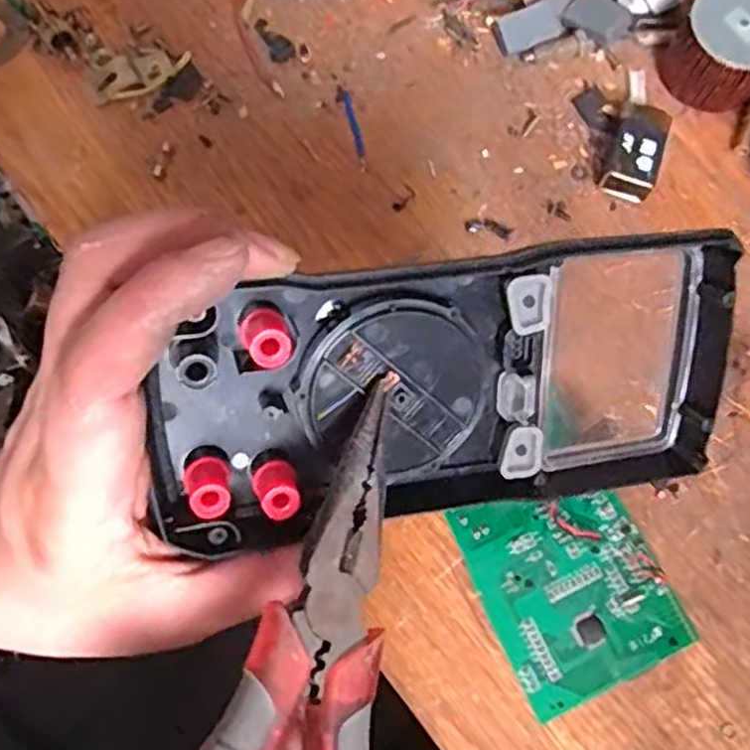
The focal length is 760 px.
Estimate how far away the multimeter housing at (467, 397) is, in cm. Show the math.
Edge pixels: (147, 435), (731, 337)
True size ≈ 17.5 cm
Apparent size = √((731 − 147)² + (435 − 337)²) = 592 px
Depth = focal length × true size / apparent size = 760 × 17.5 / 592 = 22.5 cm
